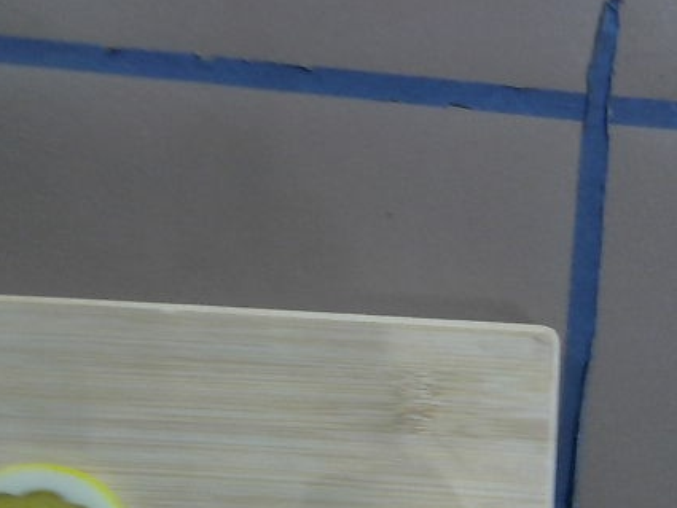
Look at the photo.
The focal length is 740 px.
<question>Distance of pixel x=158, y=177 from the lens? Give it in cm. Return JSON.</question>
<answer>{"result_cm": 24.7}</answer>
<question>What's the range from the camera to pixel x=164, y=311? Give it in cm. Return JSON.</question>
<answer>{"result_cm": 22.9}</answer>
<question>Find the distance between pixel x=88, y=435 and the camera. Give it in cm. Return JSON.</question>
<answer>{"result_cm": 22.3}</answer>
<question>Measure how far pixel x=453, y=300 and pixel x=145, y=120 are from each other. Give it in cm. Return JSON.</question>
<answer>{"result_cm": 11.7}</answer>
